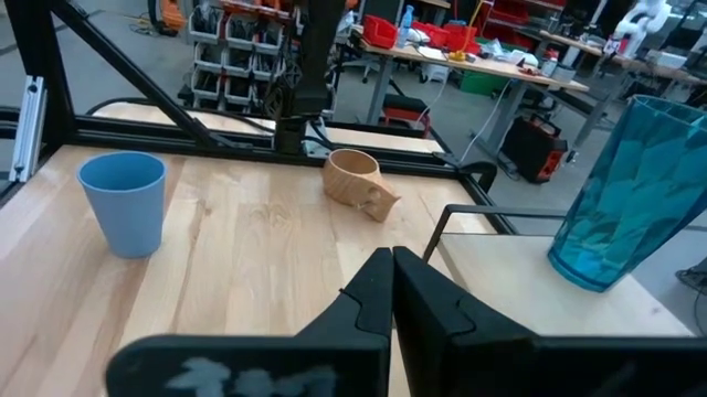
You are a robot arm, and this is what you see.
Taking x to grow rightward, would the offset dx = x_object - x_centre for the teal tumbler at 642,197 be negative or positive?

positive

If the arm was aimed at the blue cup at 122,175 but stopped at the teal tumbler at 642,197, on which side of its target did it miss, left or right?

right

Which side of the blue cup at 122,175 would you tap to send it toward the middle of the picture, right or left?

left

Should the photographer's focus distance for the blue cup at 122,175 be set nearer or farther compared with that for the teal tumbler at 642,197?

farther

